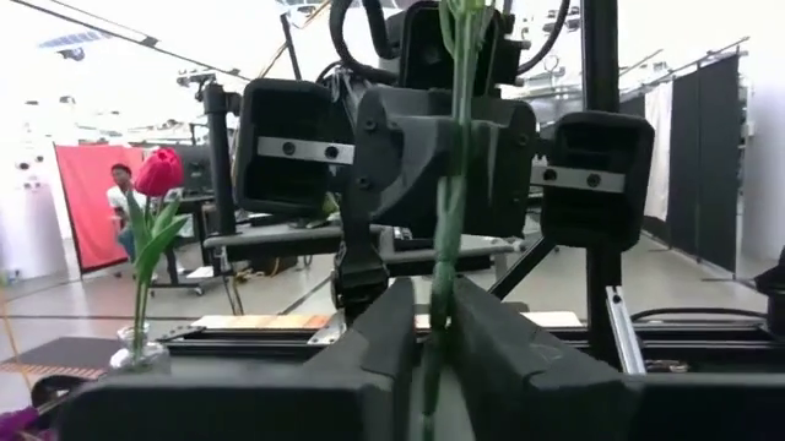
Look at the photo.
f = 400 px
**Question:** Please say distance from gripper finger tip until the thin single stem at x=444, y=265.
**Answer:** Around 1.2 centimeters

